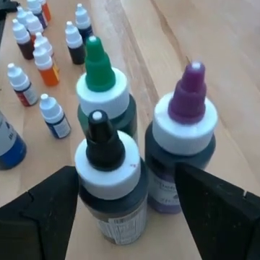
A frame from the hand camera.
### How far are the tips of the gripper jaws from the black-tipped bottle @ x=108, y=177? [cm]
1.8 cm

